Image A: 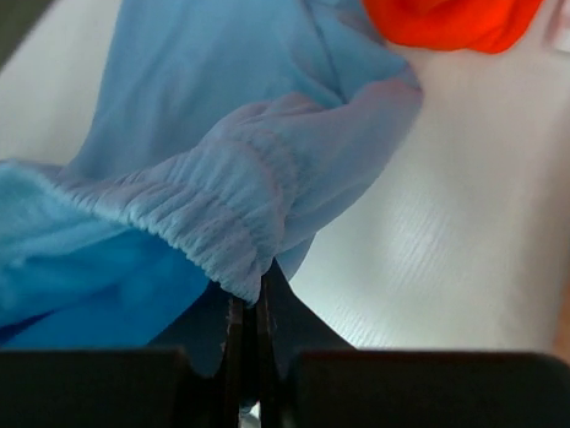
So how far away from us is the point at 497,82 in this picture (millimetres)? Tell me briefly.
Maybe 335 mm.
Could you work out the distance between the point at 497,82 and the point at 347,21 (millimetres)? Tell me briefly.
111 mm
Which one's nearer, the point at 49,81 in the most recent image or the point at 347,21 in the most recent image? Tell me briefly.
The point at 347,21 in the most recent image is nearer the lens.
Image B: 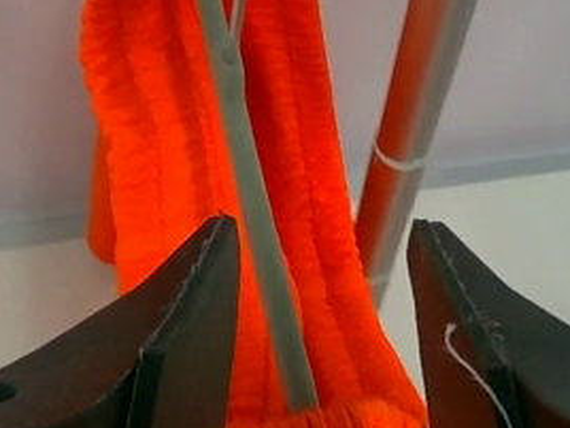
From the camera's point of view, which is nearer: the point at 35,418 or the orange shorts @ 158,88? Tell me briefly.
The closer one is the point at 35,418.
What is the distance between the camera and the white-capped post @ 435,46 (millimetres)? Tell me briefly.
About 244 mm from the camera.
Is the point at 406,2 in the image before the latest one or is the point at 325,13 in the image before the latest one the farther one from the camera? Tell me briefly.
The point at 325,13 in the image before the latest one, it's more distant.
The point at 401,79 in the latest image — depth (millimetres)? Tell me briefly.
It's 265 mm away.
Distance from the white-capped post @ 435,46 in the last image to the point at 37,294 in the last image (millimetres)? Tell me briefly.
That's roughly 462 mm.
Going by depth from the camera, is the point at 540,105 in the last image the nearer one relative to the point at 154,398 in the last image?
No.
